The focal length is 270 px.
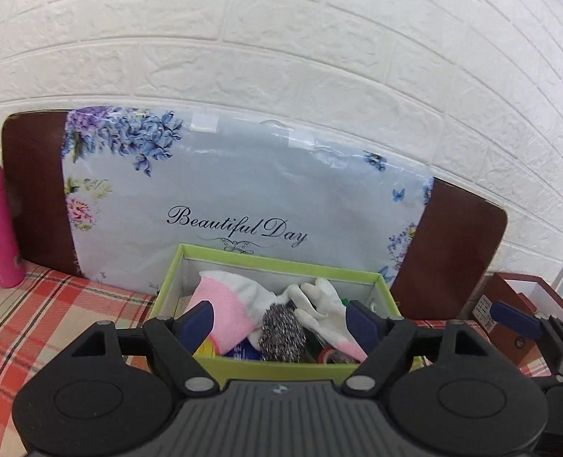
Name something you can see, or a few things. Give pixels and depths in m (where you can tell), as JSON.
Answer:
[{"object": "lime-green cardboard box", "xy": [283, 365], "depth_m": 0.211}, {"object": "red checked cloth", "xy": [44, 305]}, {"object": "pink bottle", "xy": [2, 228]}, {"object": "dark red box", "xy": [501, 340], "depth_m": 0.364}, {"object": "grey steel-wool scouring ball", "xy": [282, 334], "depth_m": 0.257}]

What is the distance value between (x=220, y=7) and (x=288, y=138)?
7.07 inches

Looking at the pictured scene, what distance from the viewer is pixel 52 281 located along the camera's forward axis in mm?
309

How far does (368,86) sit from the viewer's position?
28.2 cm

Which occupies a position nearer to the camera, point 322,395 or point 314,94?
point 322,395

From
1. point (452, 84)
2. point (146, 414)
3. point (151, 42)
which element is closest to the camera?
point (146, 414)

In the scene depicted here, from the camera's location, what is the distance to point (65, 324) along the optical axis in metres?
0.258

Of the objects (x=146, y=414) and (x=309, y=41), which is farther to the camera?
(x=309, y=41)

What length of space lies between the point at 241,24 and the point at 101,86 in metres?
0.184

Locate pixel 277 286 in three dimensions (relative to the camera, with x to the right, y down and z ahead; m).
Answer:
(-0.006, 0.078, 0.363)

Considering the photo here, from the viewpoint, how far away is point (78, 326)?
0.264 m

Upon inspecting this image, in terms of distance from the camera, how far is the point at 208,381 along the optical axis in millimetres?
61

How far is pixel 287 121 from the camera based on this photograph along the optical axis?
0.976 ft

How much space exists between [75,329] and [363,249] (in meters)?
0.399

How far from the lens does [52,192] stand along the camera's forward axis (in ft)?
0.913

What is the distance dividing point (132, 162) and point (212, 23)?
7.25 inches

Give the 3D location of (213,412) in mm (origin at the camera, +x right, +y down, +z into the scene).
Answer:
(-15, 41, 50)

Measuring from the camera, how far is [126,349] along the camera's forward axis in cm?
8.0
